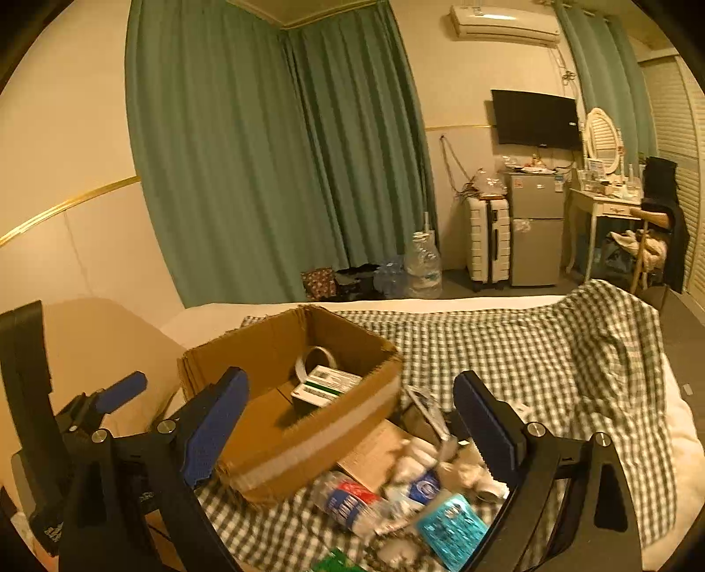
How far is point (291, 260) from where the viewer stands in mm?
1680

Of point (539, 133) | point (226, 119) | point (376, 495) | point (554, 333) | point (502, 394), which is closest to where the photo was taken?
point (376, 495)

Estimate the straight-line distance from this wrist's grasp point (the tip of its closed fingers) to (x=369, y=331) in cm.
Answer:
26.9

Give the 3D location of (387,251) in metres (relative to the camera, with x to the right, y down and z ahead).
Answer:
(0.309, -0.381, 2.329)

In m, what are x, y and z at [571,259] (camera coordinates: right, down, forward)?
(1.694, -0.271, 1.582)

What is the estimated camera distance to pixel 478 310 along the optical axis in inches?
22.69

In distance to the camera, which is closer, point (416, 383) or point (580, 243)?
point (416, 383)

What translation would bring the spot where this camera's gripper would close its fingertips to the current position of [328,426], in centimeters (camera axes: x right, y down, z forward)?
(-2.8, 11.0, 14.7)

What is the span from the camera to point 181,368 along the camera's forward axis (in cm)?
32.0

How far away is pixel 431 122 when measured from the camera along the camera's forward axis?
167.8cm

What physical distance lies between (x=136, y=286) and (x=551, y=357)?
3.810ft

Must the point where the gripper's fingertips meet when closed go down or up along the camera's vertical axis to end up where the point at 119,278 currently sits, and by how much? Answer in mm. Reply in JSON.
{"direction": "up", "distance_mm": 89}

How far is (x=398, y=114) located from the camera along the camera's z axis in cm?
173.2

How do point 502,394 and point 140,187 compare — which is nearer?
point 502,394

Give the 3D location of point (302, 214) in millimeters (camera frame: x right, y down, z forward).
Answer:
(-378, -608, 1958)

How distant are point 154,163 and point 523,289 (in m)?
2.22

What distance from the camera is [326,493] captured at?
0.880ft

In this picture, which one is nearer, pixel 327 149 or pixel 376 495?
pixel 376 495

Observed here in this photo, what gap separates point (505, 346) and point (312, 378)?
1.217 feet

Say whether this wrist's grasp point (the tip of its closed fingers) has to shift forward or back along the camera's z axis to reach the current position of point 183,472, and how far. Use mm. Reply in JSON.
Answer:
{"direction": "back", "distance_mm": 78}

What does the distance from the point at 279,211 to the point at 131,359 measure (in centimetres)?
129.5

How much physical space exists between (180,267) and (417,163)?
1778 mm

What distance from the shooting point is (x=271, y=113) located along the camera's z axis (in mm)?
1506

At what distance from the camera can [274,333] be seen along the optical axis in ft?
1.53

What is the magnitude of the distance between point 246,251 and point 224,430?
4.572 ft

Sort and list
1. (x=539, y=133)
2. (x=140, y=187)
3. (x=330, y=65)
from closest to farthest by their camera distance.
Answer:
(x=140, y=187), (x=539, y=133), (x=330, y=65)

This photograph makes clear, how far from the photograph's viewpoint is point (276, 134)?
1598mm
